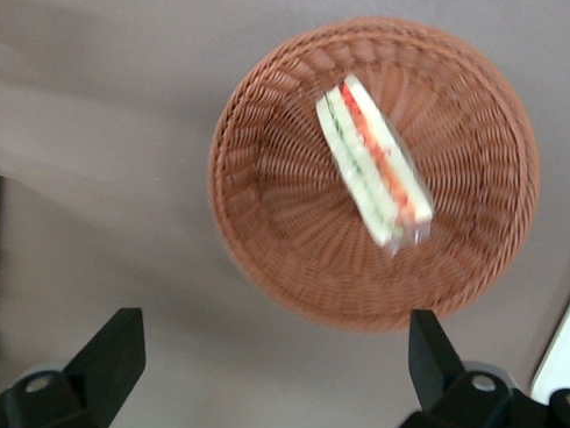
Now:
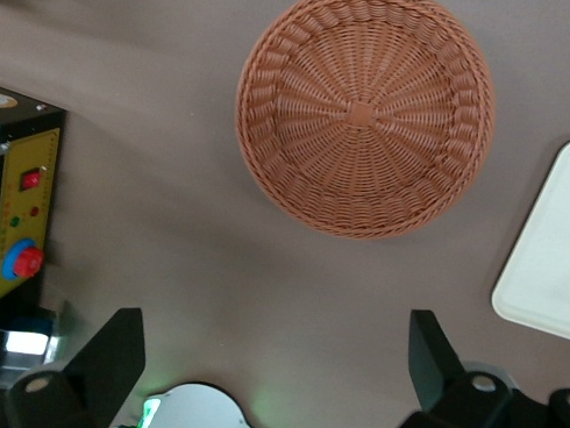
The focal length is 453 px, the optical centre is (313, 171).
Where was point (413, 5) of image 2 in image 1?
[431, 44]
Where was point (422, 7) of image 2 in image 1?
[443, 46]
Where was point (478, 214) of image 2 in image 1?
[513, 290]
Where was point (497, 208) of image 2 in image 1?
[536, 283]
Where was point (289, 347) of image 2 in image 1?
out of view
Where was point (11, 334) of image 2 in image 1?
out of view
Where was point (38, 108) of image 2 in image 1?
out of view
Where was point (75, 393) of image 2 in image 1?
on the gripper
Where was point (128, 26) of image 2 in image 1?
[73, 73]
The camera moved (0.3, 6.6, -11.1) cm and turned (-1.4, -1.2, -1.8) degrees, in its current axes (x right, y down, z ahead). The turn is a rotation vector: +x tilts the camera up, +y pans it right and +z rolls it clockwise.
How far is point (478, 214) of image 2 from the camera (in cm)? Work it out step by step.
In image 1: (513, 290)
Lens distortion: small
Without the rotation = (513, 290) rotated by (1.4, 1.2, 1.8) degrees = (519, 286)
Disparity in y = 286 - 214 = 72 px
Pixels from centre = 286 - 171 = 115 px
Depth = (focal length * move down - pixels from centre * move ahead) / disparity = (453 * 6.6 - 115 * (-11.1)) / 72 = (2989.8 - (-1276.5)) / 72 = 4266.3 / 72 = 59.3 cm
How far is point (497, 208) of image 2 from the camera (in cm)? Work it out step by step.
In image 1: (536, 283)
Lens distortion: small
Without the rotation = (536, 283) rotated by (1.4, 1.2, 1.8) degrees = (543, 280)
Disparity in y = 280 - 208 = 72 px
Pixels from centre = 280 - 171 = 109 px
Depth = (focal length * move down - pixels from centre * move ahead) / disparity = (453 * 6.6 - 109 * (-11.1)) / 72 = (2989.8 - (-1209.9)) / 72 = 4199.7 / 72 = 58.3 cm
